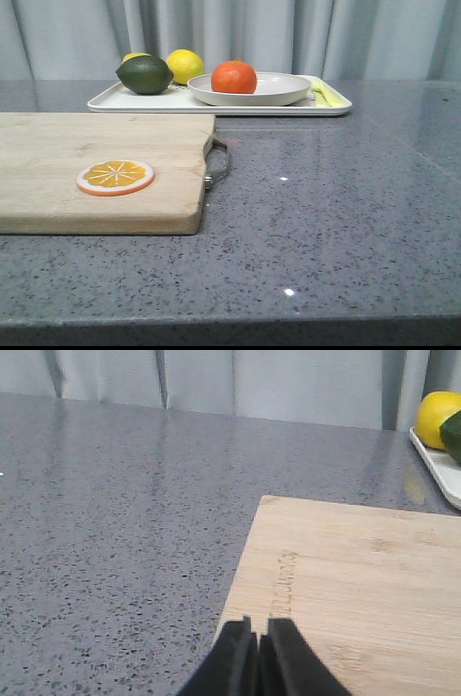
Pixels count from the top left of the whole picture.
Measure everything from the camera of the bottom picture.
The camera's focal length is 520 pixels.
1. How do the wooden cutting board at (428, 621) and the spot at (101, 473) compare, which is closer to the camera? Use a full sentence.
Comparing the wooden cutting board at (428, 621) and the spot at (101, 473), the smaller distance from the camera belongs to the wooden cutting board at (428, 621).
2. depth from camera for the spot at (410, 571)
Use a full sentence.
As far as I can tell, the spot at (410, 571) is 28.4 centimeters from the camera.
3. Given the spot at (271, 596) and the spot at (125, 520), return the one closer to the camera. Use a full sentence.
Between the spot at (271, 596) and the spot at (125, 520), the lens is nearest to the spot at (271, 596).
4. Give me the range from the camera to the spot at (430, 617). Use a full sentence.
The depth of the spot at (430, 617) is 24.3 centimeters.
